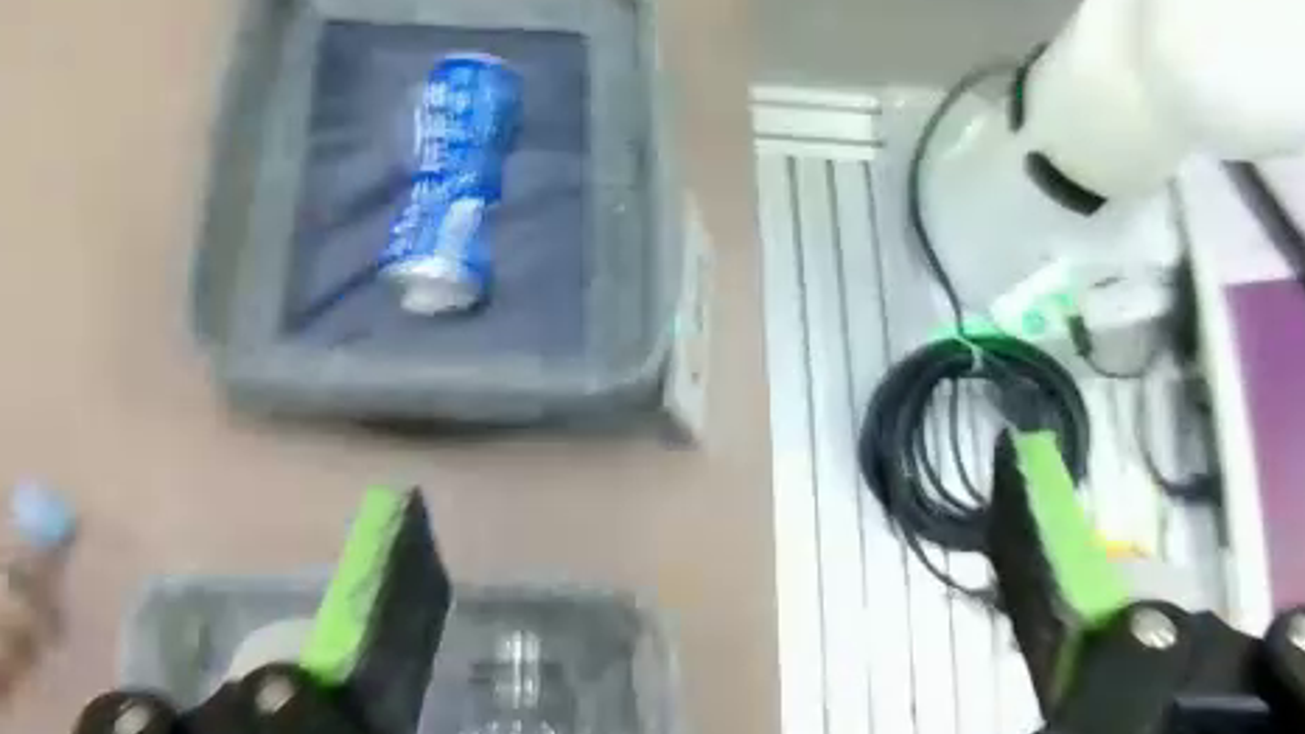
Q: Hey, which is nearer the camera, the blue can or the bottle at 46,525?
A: The bottle.
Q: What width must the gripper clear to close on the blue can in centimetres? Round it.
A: 4cm.
